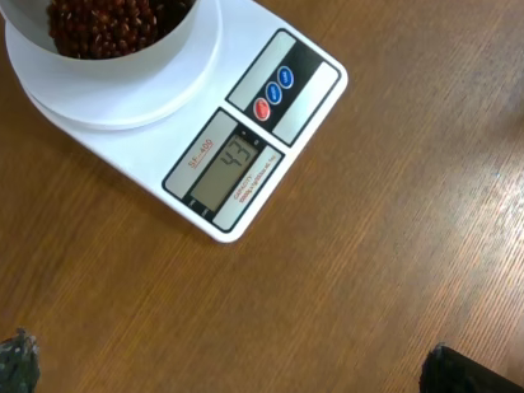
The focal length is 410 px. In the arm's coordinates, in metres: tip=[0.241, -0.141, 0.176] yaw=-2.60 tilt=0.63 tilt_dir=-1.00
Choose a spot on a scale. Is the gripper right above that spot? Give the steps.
Scale: at (202, 124)
Going straight down, the gripper lands at: (240, 318)
Gap right in the image ≈ -0.026 m
Gap up in the image ≈ 0.129 m
Image right, in the arm's axes = (cos(yaw), sin(yaw)) = (cos(-2.60), sin(-2.60)) = (-0.857, -0.516)
Image up, in the arm's axes = (-sin(yaw), cos(yaw)) = (0.516, -0.857)
Move = gap right * image right + gap up * image up = -0.026 * (-0.857, -0.516) + 0.129 * (0.516, -0.857) = (0.089, -0.097) m
Target = tip + move = (0.241, -0.141) + (0.089, -0.097) = (0.330, -0.238) m
Length of the move = sqrt(0.089^2 + (-0.097)^2) = 0.132 m
Lined up (within 0.02 m)? 0.132 >= 0.02, so no
